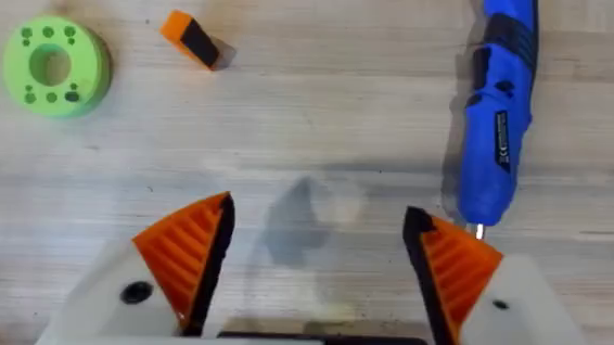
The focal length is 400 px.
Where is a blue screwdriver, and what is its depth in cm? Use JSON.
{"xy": [499, 110], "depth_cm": 32.5}
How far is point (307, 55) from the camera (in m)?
0.365
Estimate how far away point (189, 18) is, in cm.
27.9
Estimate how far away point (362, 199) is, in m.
0.368
